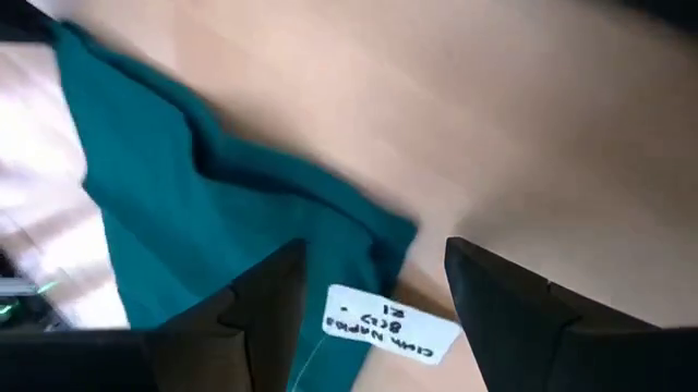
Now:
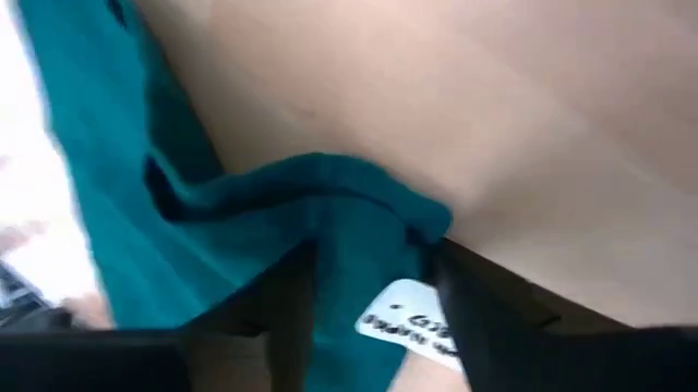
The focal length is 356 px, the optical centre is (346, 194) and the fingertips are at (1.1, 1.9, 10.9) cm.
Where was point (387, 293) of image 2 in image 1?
[330, 298]
